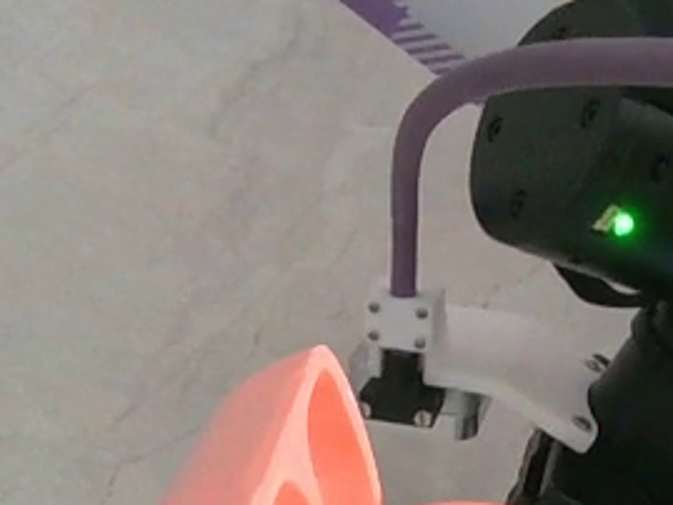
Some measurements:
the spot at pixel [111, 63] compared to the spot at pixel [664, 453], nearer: The spot at pixel [664, 453].
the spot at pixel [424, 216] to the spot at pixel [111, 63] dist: 7.0 in.
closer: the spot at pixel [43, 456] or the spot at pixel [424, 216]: The spot at pixel [43, 456].
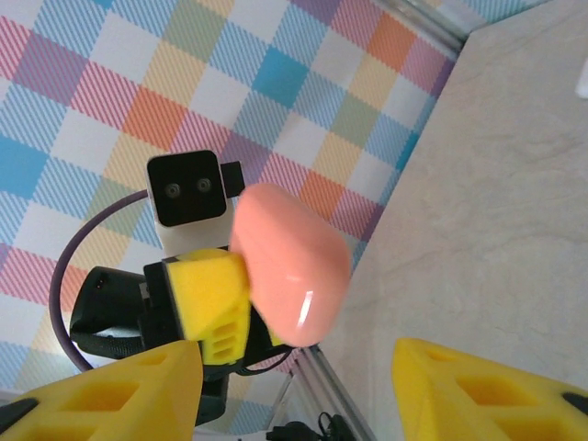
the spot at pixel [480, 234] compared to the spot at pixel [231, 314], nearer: The spot at pixel [231, 314].
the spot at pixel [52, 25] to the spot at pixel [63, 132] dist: 6.7 in.
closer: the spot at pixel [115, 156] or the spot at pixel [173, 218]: The spot at pixel [173, 218].
